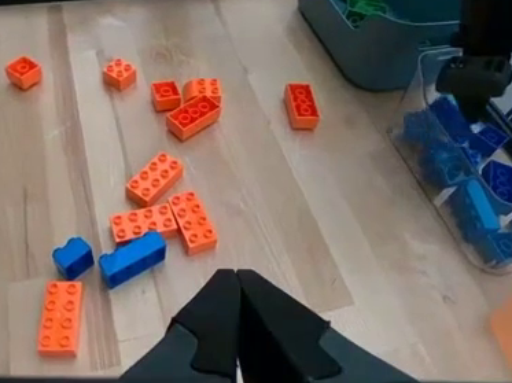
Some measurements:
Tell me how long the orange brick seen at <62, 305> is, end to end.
My estimate is 6 centimeters.
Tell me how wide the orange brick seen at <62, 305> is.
Maybe 3 centimeters.
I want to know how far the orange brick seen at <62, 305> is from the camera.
Maybe 40 centimeters.
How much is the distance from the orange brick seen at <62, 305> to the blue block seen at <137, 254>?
My estimate is 8 centimeters.
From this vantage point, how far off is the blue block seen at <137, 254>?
I'd say 42 centimeters.
